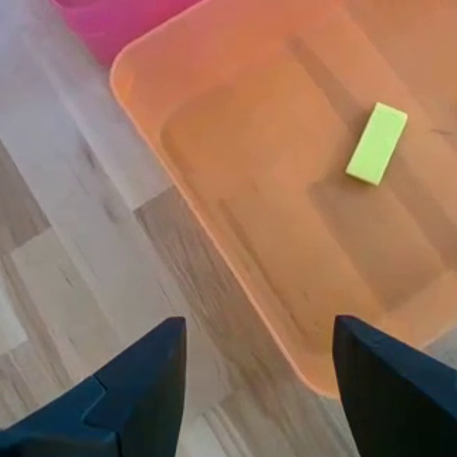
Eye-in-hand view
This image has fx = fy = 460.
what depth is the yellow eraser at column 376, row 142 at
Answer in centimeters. 26.3 centimeters.
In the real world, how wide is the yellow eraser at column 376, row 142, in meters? 0.020 meters.
